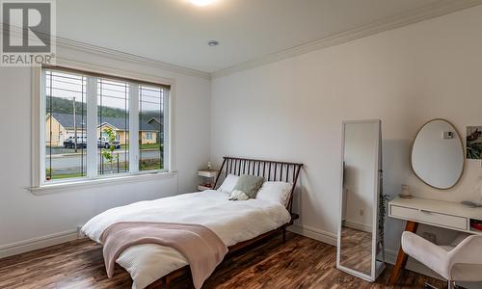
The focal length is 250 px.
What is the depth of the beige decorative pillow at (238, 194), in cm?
358.8
